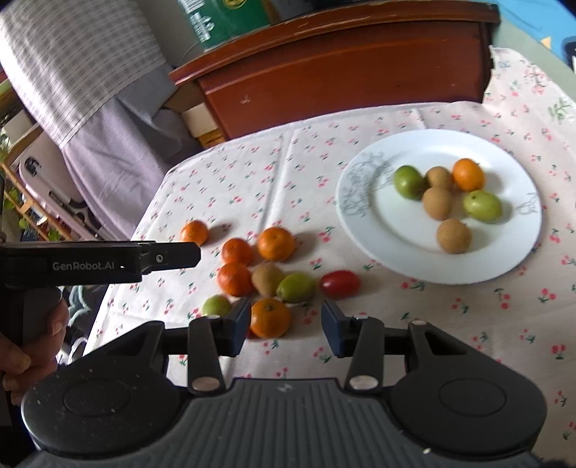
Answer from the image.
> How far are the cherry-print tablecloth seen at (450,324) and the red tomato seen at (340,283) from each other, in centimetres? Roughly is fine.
9 centimetres
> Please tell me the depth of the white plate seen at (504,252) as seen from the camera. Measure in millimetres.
154 millimetres
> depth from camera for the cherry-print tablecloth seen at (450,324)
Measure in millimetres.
153 millimetres
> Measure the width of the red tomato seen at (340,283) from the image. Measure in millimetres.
31 millimetres
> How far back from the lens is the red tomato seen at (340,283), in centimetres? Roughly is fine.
19 centimetres
